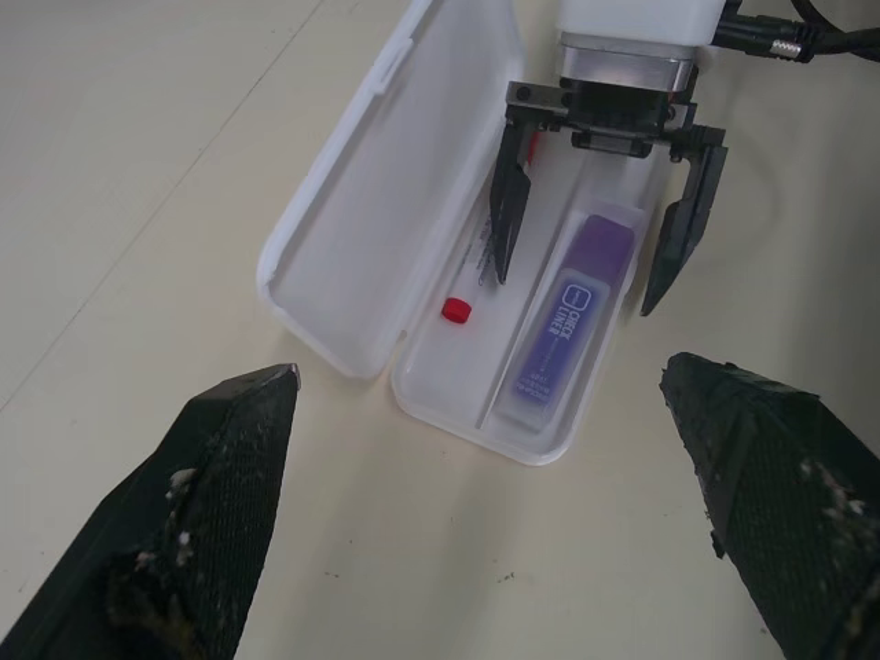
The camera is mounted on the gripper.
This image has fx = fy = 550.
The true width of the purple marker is 3 centimeters.
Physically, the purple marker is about 11 centimeters in length.
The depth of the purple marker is 26 centimeters.
